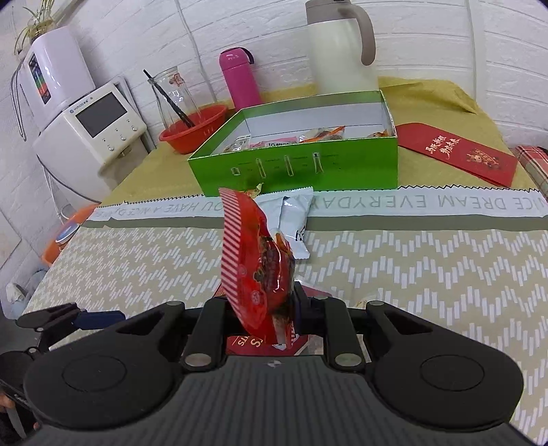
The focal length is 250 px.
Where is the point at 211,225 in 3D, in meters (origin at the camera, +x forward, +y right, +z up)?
(0.322, -0.082, -0.004)

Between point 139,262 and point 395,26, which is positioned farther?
point 395,26

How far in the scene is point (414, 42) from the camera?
0.377 meters

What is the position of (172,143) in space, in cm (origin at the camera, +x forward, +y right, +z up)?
(53.4, -23.6, 18.1)

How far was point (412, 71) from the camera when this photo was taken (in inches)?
16.77

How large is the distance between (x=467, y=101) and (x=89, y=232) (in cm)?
86.1

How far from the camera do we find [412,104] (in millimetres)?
452

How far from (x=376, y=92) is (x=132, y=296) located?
1.577ft

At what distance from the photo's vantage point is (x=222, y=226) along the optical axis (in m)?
0.315

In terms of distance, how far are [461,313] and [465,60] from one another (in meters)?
0.542

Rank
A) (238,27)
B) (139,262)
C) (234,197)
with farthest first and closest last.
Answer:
(238,27) → (139,262) → (234,197)

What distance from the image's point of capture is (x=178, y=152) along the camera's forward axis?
1.923 feet

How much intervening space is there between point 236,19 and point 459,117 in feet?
1.728

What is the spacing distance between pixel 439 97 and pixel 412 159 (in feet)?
0.835

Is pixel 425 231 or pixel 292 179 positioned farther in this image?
pixel 292 179

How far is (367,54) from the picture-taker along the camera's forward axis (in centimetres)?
32.9

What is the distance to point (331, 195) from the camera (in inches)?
11.81

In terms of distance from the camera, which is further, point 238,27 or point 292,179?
point 238,27

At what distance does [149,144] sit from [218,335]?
87.4cm

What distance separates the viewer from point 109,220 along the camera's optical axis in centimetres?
42.2

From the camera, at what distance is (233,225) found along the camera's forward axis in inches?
3.17

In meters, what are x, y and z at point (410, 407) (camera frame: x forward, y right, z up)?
(0.037, 0.028, -0.038)

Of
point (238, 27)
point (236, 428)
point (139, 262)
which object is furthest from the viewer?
point (238, 27)
